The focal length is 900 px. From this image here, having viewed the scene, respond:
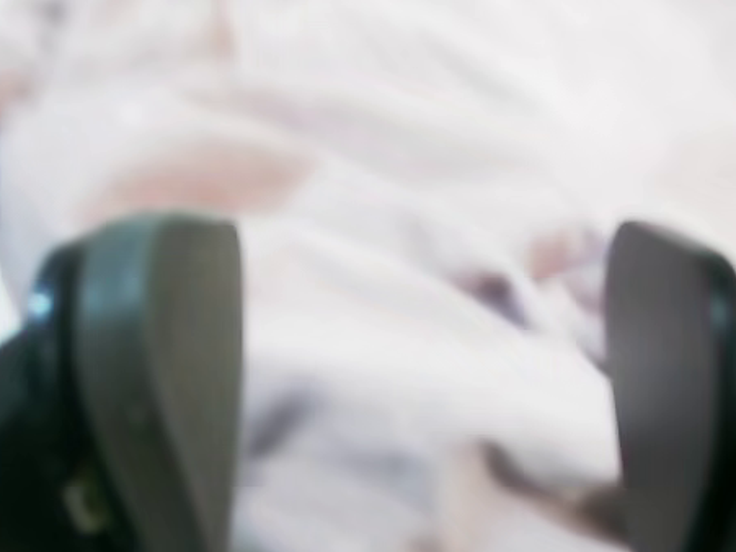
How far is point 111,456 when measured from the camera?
0.085 meters

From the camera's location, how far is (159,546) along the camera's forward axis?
0.090 meters

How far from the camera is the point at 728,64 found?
11.68 inches

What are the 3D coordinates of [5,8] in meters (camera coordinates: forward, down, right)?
(0.257, -0.072, -0.098)

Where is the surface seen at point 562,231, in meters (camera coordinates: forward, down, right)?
(0.251, -0.012, 0.055)

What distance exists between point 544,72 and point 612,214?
0.051 metres

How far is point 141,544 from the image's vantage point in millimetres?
91

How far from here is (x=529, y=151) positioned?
0.266 m

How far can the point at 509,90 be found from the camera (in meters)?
0.276

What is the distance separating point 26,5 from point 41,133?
50 mm

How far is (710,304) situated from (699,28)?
0.802 feet

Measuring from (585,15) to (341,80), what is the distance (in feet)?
0.290

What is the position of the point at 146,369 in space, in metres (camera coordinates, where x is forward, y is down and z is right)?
(0.083, 0.009, -0.020)

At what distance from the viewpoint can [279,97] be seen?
0.254 meters

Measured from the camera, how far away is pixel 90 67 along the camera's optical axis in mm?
253

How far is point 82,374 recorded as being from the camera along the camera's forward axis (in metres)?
0.082
